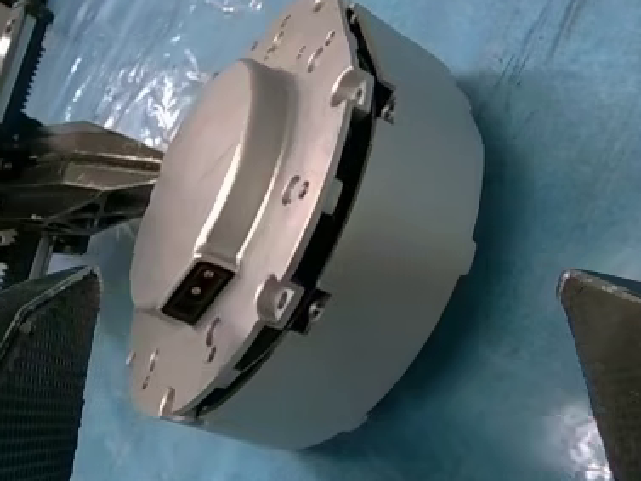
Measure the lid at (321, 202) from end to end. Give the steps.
Actual size ≈ 8.3 cm
Opposite edges: (193, 423), (415, 43)
Apparent size = sqrt((415 - 193)^2 + (423 - 43)^2) = 440 px
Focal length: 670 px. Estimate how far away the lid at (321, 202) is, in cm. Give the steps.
Depth = focal length * actual size / apparent size = 670 * 8.3 / 440 = 12.6 cm
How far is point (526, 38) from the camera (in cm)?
14.1
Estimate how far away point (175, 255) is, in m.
0.126
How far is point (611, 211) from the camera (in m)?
0.111
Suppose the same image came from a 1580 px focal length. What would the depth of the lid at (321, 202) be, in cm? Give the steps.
Depth = focal length * actual size / apparent size = 1580 * 8.3 / 440 = 29.8 cm
